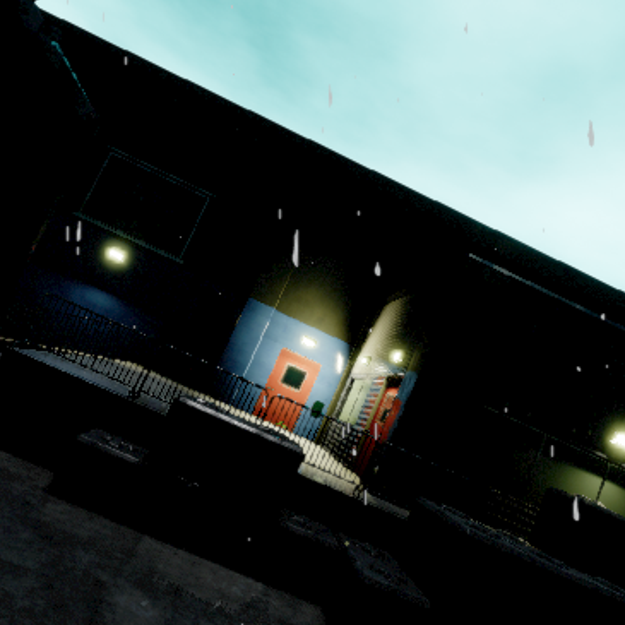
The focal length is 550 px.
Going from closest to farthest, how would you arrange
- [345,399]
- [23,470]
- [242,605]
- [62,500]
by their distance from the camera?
[242,605]
[62,500]
[23,470]
[345,399]

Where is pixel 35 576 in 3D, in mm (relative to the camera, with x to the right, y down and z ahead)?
(-2539, 2442, 4967)

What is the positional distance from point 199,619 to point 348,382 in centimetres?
1284

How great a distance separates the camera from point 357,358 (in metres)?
18.6

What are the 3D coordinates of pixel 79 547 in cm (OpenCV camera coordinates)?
(-256, 261, 598)

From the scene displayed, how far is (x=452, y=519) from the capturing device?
733 cm

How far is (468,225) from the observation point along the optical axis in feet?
62.8

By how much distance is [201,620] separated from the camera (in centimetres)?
551

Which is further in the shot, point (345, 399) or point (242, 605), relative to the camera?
point (345, 399)

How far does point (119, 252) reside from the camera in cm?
1800

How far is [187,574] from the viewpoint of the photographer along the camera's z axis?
21.4 ft

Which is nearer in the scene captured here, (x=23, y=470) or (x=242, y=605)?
(x=242, y=605)

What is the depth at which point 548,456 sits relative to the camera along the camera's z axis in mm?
11048

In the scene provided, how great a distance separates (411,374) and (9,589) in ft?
26.2

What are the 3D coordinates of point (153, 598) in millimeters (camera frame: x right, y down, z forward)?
(-1624, 2952, 5537)

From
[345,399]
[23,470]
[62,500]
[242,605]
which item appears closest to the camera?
[242,605]

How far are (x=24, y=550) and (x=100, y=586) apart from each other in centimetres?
83

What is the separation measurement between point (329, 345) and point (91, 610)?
46.6 feet

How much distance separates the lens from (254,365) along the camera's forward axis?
18.3 m

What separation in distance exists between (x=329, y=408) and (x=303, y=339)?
2449 mm

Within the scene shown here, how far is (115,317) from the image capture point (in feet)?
59.7

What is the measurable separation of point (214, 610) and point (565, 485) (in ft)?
26.5

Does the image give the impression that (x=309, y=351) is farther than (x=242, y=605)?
Yes
